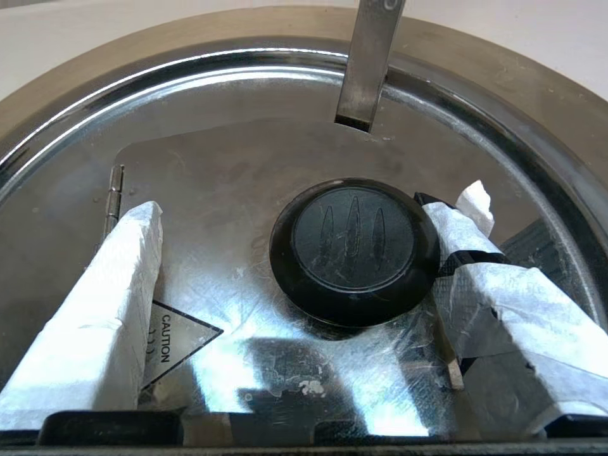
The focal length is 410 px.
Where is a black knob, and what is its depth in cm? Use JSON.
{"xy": [354, 247], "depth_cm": 9.5}
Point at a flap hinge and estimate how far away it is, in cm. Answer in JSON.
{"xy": [114, 197], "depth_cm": 14.8}
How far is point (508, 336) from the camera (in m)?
0.071
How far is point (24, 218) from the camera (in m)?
0.154
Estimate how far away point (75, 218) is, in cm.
15.1
